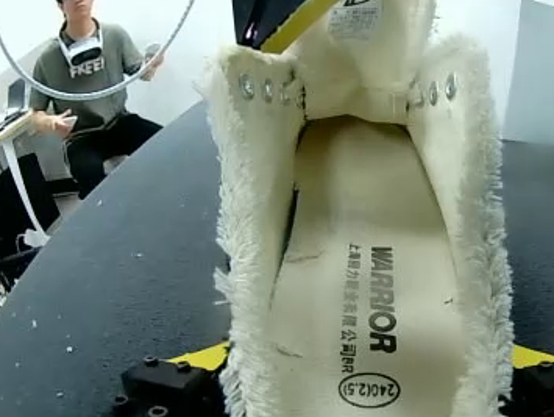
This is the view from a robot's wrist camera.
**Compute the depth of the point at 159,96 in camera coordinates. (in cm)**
161.2

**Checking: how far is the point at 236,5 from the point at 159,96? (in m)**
1.726

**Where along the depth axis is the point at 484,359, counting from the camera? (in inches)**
2.3

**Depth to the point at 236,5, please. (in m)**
0.093

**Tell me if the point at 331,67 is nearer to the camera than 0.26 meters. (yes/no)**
Yes

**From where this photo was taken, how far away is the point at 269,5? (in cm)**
8.9

